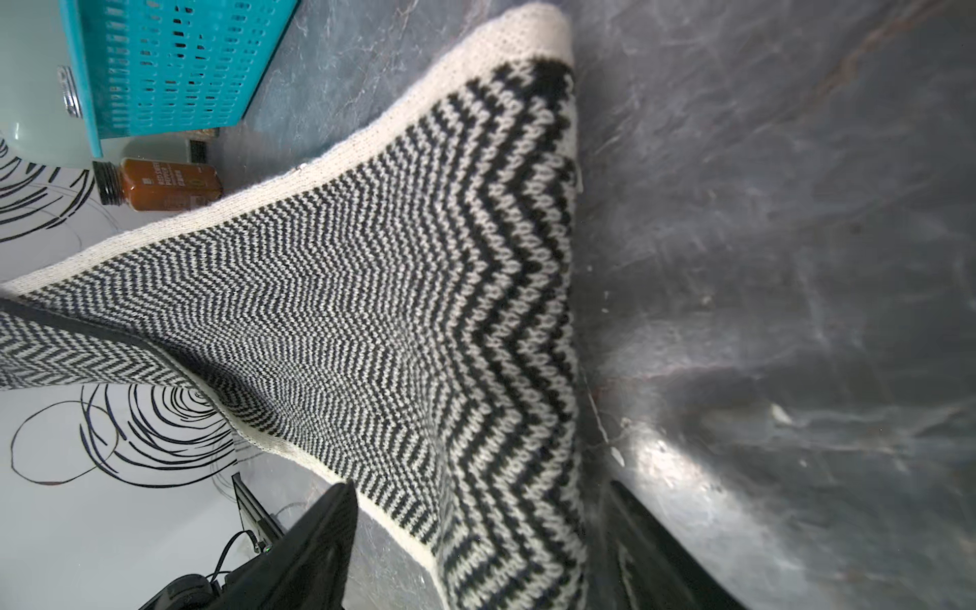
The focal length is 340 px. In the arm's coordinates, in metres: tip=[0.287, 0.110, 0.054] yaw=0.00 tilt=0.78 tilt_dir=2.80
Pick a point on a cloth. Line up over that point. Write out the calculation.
Cloth: pixel (354, 303)
Spot straight below the gripper: (570, 422)
Error right in the image ~ -0.119 m
Error up in the image ~ 0.029 m
Image right, in the arm's axes = (cos(yaw), sin(yaw)) = (cos(0.00), sin(0.00)) = (1.000, 0.000)
Image up, in the arm's axes = (-sin(yaw), cos(yaw)) = (0.000, 1.000)
Move = error right * image right + error up * image up = -0.119 * (1.000, 0.000) + 0.029 * (0.000, 1.000) = (-0.119, 0.029) m
Target = tip + move = (0.287, 0.110) + (-0.119, 0.029) = (0.168, 0.139) m
Distance to move = sqrt((-0.119)**2 + 0.029**2) = 0.122 m
Lined up before the move (within 0.02 m)? 0.122 >= 0.02, so no
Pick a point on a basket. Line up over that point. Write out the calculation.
Basket: pixel (168, 62)
Spot straight below the gripper: (570, 422)
Error right in the image ~ -0.264 m
Error up in the image ~ 0.163 m
Image right, in the arm's axes = (cos(yaw), sin(yaw)) = (cos(0.00), sin(0.00)) = (1.000, 0.000)
Image up, in the arm's axes = (-sin(yaw), cos(yaw)) = (0.000, 1.000)
Move = error right * image right + error up * image up = -0.264 * (1.000, 0.000) + 0.163 * (0.000, 1.000) = (-0.264, 0.163) m
Target = tip + move = (0.287, 0.110) + (-0.264, 0.163) = (0.023, 0.273) m
Distance to move = sqrt((-0.264)**2 + 0.163**2) = 0.310 m
Lined up before the move (within 0.02 m)? 0.310 >= 0.02, so no
